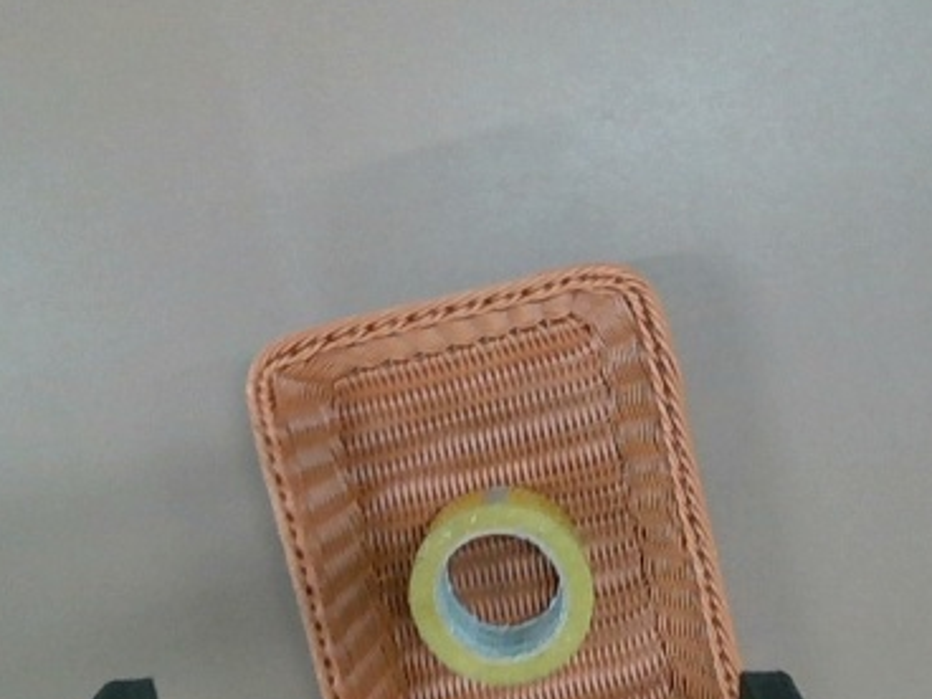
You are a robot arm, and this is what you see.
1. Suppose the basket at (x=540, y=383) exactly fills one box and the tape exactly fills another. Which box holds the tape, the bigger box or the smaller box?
the smaller box
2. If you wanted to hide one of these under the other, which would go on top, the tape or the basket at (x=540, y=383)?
the basket
